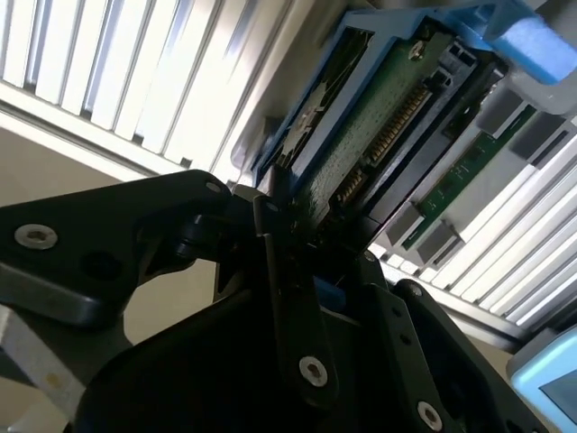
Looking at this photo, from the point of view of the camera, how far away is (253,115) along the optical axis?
270 millimetres

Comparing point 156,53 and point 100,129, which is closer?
point 156,53

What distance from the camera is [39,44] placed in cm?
25.3

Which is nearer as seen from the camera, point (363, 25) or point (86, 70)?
point (363, 25)

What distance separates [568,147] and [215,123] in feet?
0.913

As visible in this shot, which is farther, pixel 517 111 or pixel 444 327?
pixel 517 111

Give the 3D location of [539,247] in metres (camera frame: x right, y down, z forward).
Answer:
(0.233, 0.030, 0.326)

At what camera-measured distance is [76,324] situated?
63 mm

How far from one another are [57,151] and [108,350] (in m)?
0.291

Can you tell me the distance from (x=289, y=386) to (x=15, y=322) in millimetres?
49

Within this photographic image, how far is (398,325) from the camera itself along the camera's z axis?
9.0 centimetres

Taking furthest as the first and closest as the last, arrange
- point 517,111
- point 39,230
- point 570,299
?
point 570,299
point 517,111
point 39,230

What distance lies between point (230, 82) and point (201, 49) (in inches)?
1.16

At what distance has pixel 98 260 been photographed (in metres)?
0.070

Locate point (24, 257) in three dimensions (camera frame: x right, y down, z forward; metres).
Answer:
(-0.047, 0.008, 0.063)

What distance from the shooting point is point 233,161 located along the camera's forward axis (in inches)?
11.53

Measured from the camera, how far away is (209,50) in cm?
25.2

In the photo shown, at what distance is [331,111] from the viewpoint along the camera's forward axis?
0.145 m

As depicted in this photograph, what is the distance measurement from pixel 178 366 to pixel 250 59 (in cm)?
23.5

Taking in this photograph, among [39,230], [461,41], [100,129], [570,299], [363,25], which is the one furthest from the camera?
[570,299]

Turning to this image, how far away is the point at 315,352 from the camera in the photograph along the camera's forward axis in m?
0.071

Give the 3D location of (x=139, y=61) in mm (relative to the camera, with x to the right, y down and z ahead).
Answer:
(-107, -111, 257)

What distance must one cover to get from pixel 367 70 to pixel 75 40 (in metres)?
0.229
